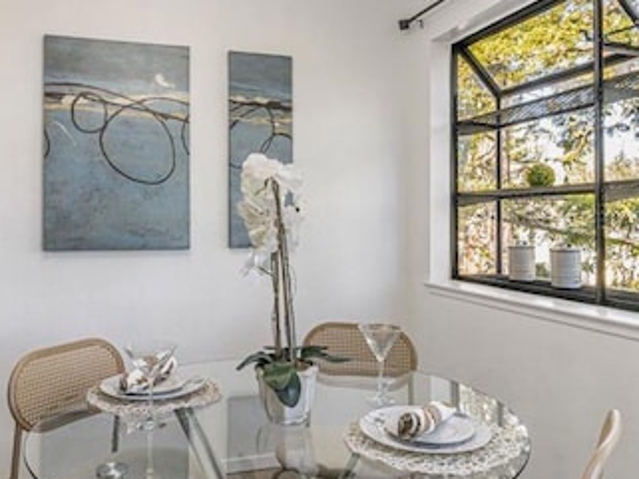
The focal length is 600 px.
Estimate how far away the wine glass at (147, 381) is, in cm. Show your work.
Edge pixels: (158, 346), (144, 429)
Actual size ≈ 24.7 cm
Size in the image = √((158 - 144)² + (429 - 346)²) = 84 px
Distance from the camera = focal length · actual size / size in the image = 600 · 24.7 / 84 = 176.4 cm
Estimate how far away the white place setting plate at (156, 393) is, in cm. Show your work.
Edge pixels: (95, 388), (203, 388)
Actual size ≈ 30.5 cm
Size in the image = 203 - 95 = 108 px
Distance from the camera = focal length · actual size / size in the image = 600 · 30.5 / 108 = 169.4 cm
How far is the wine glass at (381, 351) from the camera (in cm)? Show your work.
Edge pixels: (365, 322), (384, 404)
Actual size ≈ 22.1 cm
Size in the image = √((384 - 365)² + (404 - 322)²) = 84 px
Distance from the camera = focal length · actual size / size in the image = 600 · 22.1 / 84 = 157.9 cm
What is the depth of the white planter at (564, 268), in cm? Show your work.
Edge pixels: (566, 246), (566, 289)
Actual size ≈ 16.3 cm
Size in the image = 289 - 246 = 43 px
Distance from the camera = focal length · actual size / size in the image = 600 · 16.3 / 43 = 227.4 cm
